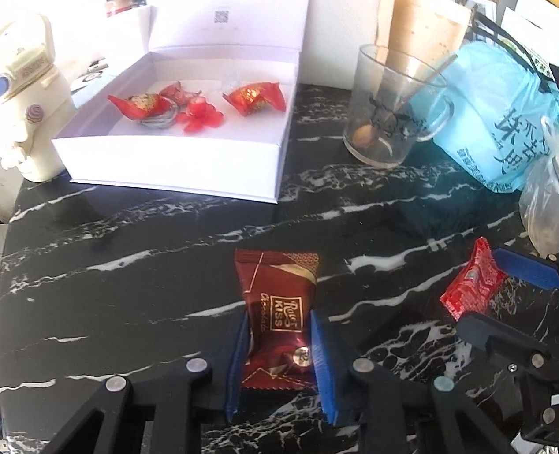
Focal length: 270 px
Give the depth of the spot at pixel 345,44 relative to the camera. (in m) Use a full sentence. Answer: From the lens, the spot at pixel 345,44 is about 0.310 metres away.
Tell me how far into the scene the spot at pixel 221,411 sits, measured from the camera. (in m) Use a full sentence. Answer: The camera is separated from the spot at pixel 221,411 by 0.058 metres.
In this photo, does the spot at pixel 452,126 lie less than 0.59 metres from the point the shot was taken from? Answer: Yes
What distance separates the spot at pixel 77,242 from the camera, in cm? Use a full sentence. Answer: From where the picture was taken, the spot at pixel 77,242 is about 18.8 centimetres away.
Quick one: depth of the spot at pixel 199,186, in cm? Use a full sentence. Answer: From the lens, the spot at pixel 199,186 is about 22.0 centimetres away.
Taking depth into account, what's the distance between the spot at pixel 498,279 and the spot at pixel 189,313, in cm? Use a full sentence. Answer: The segment joining the spot at pixel 498,279 and the spot at pixel 189,313 has a length of 19.9 centimetres.
